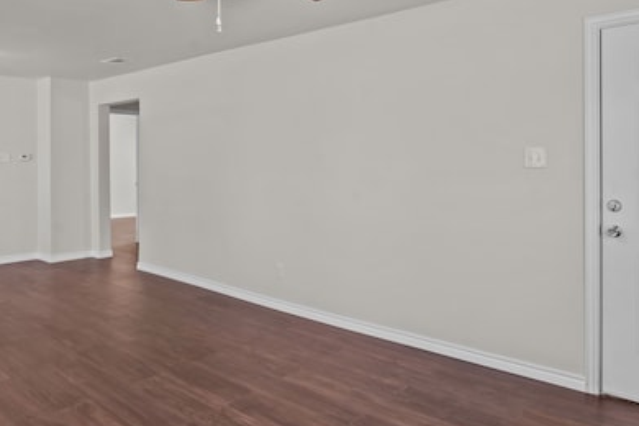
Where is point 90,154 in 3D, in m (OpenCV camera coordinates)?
(-3.23, -0.85, 6.88)

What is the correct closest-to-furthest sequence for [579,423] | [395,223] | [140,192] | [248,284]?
[579,423] < [395,223] < [248,284] < [140,192]

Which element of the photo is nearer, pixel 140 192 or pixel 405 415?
pixel 405 415

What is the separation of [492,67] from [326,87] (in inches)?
56.5

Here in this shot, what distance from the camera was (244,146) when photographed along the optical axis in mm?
4770

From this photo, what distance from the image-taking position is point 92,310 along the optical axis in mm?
4591

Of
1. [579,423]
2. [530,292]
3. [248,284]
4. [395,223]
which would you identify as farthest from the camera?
[248,284]

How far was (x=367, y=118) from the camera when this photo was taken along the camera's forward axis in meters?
3.79

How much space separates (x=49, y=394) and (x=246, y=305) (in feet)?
6.45

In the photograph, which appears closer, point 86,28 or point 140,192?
point 86,28

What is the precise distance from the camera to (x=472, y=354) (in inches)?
133

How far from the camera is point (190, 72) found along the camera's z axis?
209 inches

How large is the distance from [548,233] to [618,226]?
0.38 metres

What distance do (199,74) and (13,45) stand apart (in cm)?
175

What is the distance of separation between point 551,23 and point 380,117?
52.5 inches

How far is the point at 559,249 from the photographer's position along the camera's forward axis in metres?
2.97

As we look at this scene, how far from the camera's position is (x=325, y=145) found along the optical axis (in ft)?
13.5

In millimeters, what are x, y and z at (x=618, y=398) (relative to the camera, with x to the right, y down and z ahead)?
(1703, 1042, 2878)

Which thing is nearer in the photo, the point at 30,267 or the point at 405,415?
the point at 405,415

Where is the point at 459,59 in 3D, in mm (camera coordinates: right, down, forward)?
(958, -1057, 3227)

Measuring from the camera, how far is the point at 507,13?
9.83 ft

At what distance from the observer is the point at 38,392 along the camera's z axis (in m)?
3.02

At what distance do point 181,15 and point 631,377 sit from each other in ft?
12.6
